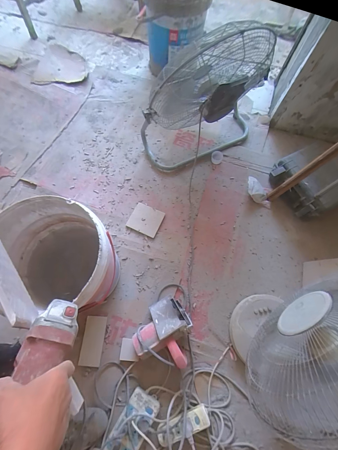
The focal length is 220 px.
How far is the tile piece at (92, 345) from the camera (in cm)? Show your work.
Opposite edges: (97, 316), (88, 367)
Actual size ~ 18.8 cm
Apparent size = sqrt((97 - 88)**2 + (367 - 316)**2) = 52 px
Depth = focal length * actual size / apparent size = 220 * 18.8 / 52 = 79.5 cm
